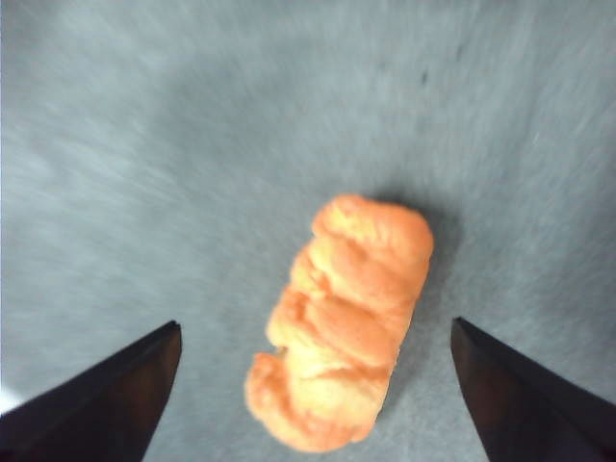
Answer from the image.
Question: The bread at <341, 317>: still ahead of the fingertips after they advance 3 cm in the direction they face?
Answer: yes

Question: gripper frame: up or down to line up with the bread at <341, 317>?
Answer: down

